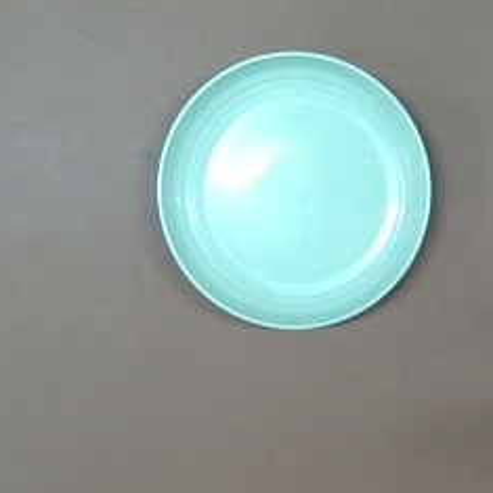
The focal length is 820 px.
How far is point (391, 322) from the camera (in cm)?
63.2
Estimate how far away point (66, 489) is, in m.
0.656
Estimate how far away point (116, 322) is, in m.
0.634
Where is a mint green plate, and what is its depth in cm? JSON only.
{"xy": [294, 179], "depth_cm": 61.1}
